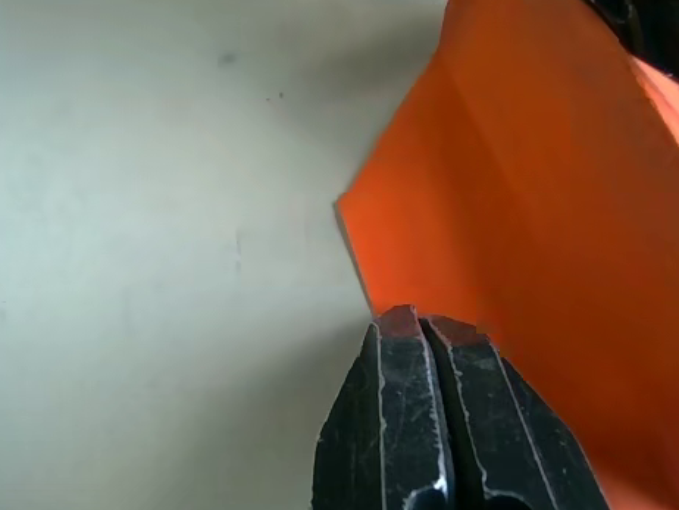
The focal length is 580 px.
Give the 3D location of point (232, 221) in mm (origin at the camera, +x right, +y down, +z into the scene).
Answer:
(-20, -6, 112)

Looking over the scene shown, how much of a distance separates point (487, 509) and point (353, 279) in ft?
0.18

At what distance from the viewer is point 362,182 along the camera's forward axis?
11.7 centimetres

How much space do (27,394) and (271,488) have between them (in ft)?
0.14

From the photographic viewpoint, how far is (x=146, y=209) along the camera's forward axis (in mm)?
113

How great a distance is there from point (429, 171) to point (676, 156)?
0.05 m

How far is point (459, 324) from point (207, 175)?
0.06 metres

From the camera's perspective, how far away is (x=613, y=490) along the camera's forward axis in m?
0.08

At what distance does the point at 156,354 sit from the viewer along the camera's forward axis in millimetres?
101

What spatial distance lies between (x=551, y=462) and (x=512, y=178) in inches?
2.30

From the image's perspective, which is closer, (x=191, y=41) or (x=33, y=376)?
(x=33, y=376)

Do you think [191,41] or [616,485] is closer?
[616,485]

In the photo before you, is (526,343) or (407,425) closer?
(407,425)

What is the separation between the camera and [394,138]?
0.12 m

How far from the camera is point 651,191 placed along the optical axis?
7.6cm

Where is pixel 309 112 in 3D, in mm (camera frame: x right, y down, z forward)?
(-6, -30, 123)

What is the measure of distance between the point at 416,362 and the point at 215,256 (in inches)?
1.96

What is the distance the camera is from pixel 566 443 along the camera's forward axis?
0.06 m

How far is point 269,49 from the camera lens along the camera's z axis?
13.0 centimetres

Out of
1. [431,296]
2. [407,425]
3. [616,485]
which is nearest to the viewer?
[407,425]

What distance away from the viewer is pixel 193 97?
4.92 inches

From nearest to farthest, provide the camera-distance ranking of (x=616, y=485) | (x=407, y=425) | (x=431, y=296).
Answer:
1. (x=407, y=425)
2. (x=616, y=485)
3. (x=431, y=296)

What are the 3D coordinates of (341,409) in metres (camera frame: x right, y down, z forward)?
(0.000, 0.020, 0.073)
